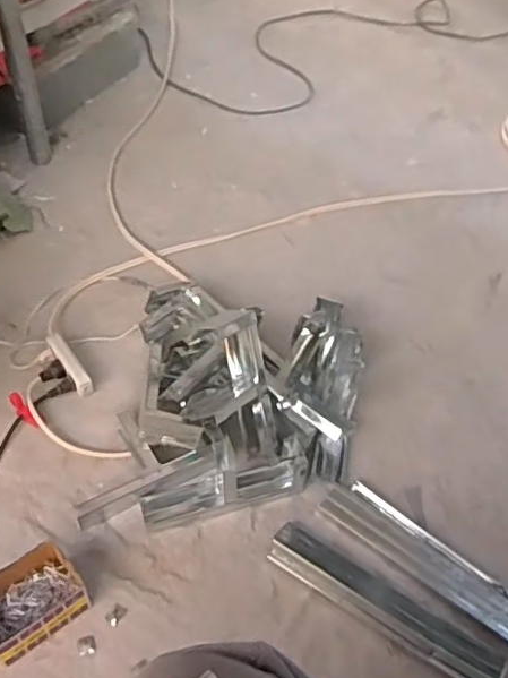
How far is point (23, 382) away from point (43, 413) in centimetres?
8.3

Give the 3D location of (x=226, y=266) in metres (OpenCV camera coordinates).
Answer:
(-0.051, -0.133, 1.315)

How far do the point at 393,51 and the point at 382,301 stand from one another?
889 mm

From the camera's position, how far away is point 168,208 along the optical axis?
1382mm

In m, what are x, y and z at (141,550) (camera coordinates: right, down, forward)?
(-0.155, 0.293, 0.946)

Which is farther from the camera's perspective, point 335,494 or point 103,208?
point 103,208

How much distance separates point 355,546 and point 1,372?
61.3 centimetres

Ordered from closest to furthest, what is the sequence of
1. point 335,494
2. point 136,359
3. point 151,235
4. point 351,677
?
1. point 351,677
2. point 335,494
3. point 136,359
4. point 151,235

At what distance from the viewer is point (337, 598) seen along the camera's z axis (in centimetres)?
90.8

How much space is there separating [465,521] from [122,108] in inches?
44.56

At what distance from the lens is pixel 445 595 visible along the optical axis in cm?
91.2

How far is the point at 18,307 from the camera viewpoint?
121.0cm

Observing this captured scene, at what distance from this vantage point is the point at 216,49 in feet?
5.672

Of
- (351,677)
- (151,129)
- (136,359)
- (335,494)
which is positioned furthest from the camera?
(151,129)

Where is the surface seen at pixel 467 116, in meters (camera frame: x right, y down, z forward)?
(0.499, -0.516, 1.665)

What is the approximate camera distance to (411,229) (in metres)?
1.352

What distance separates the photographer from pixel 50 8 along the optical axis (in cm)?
142.9

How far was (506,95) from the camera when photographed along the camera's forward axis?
172.0 cm

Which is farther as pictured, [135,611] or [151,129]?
[151,129]

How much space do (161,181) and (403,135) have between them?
0.572 meters

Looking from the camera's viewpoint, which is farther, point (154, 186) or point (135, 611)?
point (154, 186)

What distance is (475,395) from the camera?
3.783ft

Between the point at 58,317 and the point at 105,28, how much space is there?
2.351 ft
